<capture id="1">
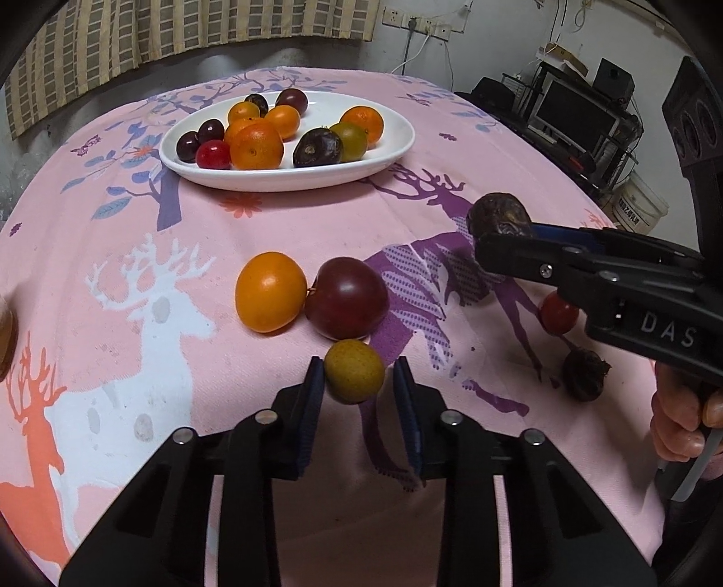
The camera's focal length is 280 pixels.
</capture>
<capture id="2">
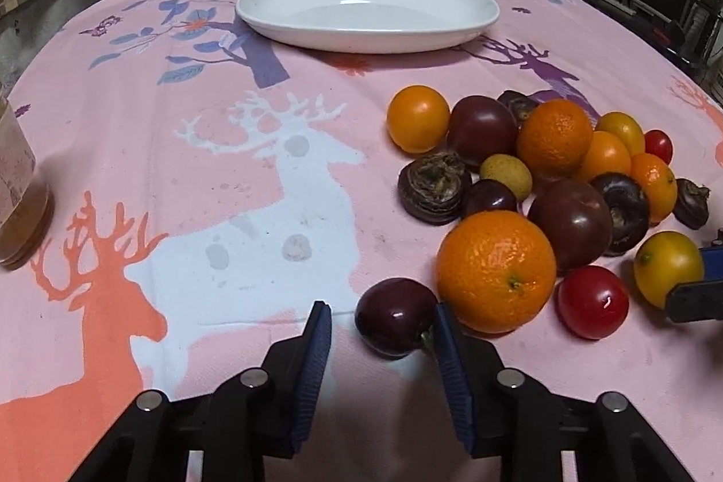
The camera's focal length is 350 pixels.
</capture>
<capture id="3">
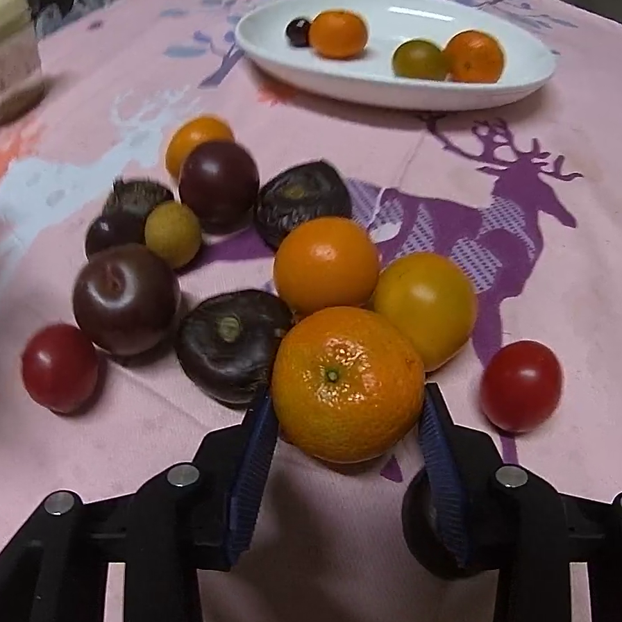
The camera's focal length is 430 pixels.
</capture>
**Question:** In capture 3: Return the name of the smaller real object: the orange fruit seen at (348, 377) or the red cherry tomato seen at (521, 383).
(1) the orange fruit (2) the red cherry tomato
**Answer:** 2

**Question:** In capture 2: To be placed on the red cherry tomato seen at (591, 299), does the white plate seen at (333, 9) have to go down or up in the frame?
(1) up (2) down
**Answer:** 2

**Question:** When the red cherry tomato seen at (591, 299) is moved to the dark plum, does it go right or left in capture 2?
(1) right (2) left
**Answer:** 2

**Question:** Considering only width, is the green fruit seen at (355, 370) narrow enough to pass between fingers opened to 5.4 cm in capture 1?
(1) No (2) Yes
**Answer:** 2

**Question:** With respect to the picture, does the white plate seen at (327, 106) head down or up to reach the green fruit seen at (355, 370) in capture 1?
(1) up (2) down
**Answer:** 2

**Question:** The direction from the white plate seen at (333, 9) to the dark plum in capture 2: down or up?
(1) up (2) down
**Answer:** 2

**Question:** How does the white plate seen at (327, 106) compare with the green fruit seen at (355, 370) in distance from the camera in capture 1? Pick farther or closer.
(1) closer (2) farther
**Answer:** 2

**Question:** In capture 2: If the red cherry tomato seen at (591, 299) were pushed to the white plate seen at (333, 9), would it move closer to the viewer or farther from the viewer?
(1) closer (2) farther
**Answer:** 2

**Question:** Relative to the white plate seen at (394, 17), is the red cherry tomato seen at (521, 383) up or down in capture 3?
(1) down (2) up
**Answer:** 1

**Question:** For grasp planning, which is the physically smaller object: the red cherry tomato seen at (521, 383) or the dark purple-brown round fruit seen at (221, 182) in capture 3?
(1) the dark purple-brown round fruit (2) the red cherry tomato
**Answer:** 2

